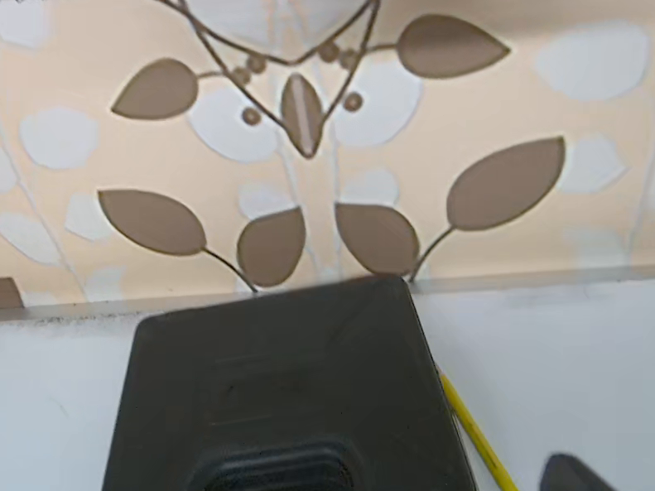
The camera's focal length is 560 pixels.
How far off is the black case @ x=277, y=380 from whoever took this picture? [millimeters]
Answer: 407 millimeters.
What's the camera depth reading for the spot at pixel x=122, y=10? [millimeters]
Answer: 412 millimeters.
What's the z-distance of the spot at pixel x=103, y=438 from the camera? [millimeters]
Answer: 478 millimeters.
